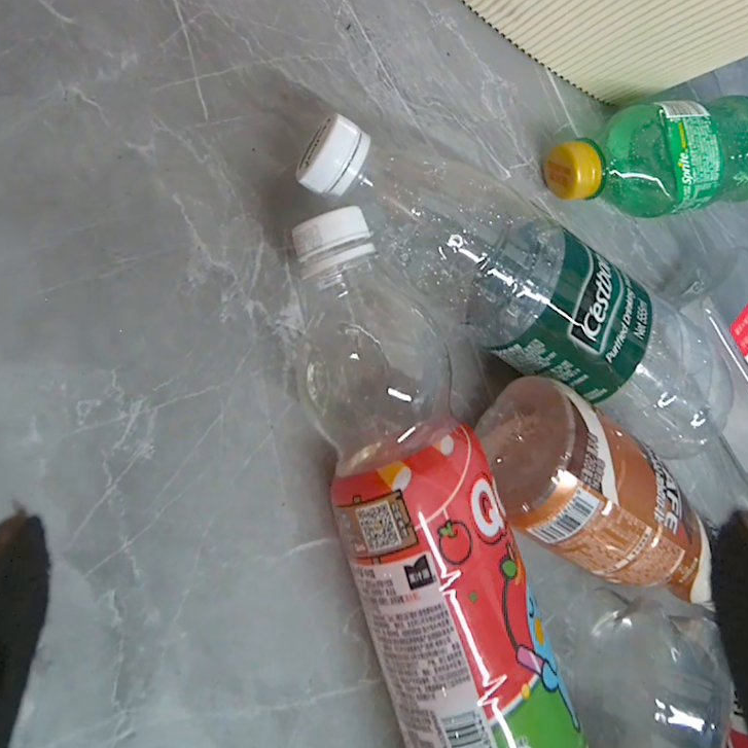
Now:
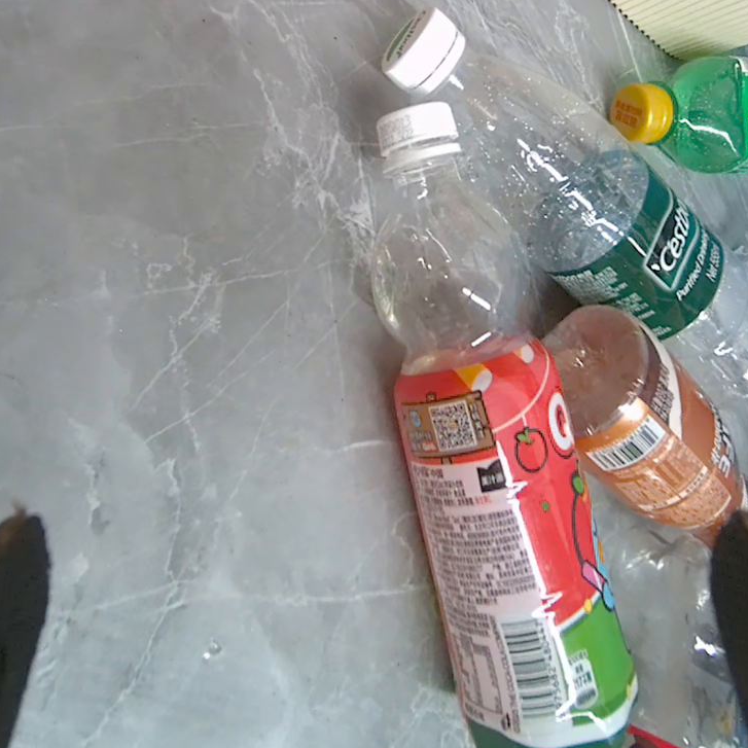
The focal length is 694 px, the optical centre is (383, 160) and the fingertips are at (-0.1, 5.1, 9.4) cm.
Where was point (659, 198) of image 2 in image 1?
[578, 264]
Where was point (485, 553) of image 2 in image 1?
[419, 649]
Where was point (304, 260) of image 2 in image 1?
[235, 372]
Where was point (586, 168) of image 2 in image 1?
[503, 245]
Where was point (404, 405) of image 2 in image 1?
[337, 507]
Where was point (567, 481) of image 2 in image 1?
[497, 566]
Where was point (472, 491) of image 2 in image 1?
[401, 590]
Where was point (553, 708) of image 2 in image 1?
out of view
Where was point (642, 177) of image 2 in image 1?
[559, 246]
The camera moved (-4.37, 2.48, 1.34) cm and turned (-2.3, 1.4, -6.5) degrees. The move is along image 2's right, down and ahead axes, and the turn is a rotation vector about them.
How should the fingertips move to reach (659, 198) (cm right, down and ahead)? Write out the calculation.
Match in image 1: (578, 264)
Lens distortion: small
Without the rotation = (578, 264) rotated by (2.3, -1.4, 6.5) degrees = (548, 255)
Shift in x = 548 - 659 = -111 px
Pixels from centre = 548 - 383 = 165 px
Depth = (focal length * move right - pixels from centre * move ahead) / shift = (694 * (-4.37) - 165 * 1.34) / (-111) = (-3032.78 - 221.1) / (-111) = -3253.88 / (-111) = 29.3 cm
Right of the camera = (x - centre x) * depth / focal length = (659 - 383) * 29.3 / 694 = 11.7 cm
Down from the camera = (y - centre y) * depth / focal length = (198 - 160) * 29.3 / 694 = 1.6 cm
From the fingertips = (right, down, depth) - fingertips = (11.7, 1.6, 29.3) - (-0.1, 5.1, 9.4) = (11.8, -3.5, 19.9) cm
Between the fingers? no
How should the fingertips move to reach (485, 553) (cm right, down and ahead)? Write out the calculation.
Match in image 1: (419, 649)
Lens distortion: small
Without the rotation = (419, 649) rotated by (2.3, -1.4, 6.5) degrees = (349, 608)
Shift in x = 349 - 485 = -136 px
Pixels from centre = 349 - 383 = -34 px
Depth = (focal length * move right - pixels from centre * move ahead) / shift = (694 * (-4.37) - (-34) * 1.34) / (-136) = (-3032.78 - (-45.56)) / (-136) = -2987.22 / (-136) = 22.0 cm
Right of the camera: about 3.2 cm
Down from the camera: about 11.7 cm
From the fingertips = (right, down, depth) - fingertips = (3.2, 11.7, 22.0) - (-0.1, 5.1, 9.4) = (3.3, 6.6, 12.6) cm
Between the fingers? no
